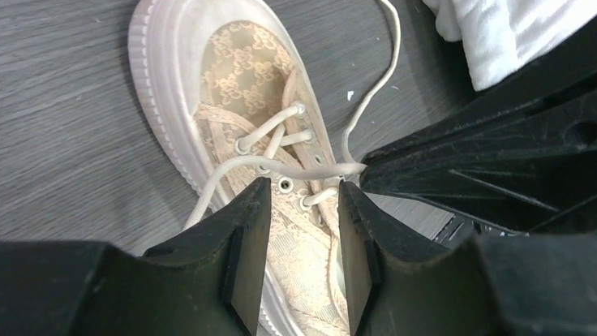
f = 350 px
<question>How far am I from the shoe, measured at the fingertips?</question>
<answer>~7.2 centimeters</answer>
